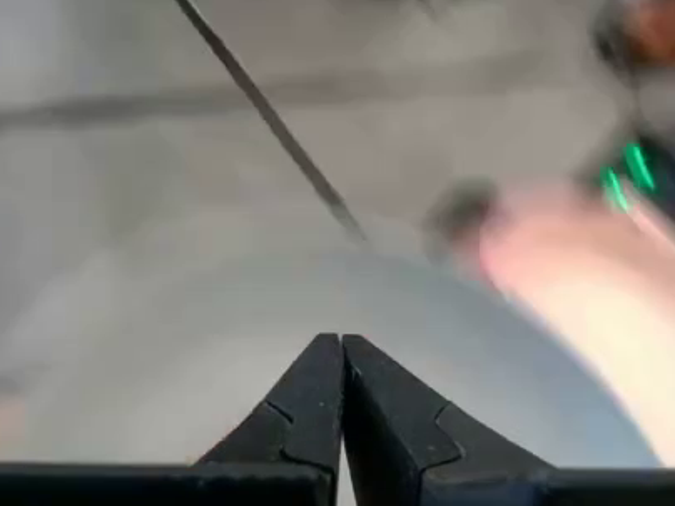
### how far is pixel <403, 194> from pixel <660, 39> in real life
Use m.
2.6 meters

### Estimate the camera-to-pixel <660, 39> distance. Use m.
3.5 meters

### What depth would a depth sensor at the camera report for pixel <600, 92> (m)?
3.2 meters

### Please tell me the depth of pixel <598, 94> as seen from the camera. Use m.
3.2 meters

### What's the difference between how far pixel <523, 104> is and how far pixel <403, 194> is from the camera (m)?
0.8 meters

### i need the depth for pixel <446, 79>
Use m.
2.7 meters

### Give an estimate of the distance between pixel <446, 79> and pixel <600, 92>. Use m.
1.1 meters

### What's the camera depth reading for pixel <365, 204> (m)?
1.9 meters

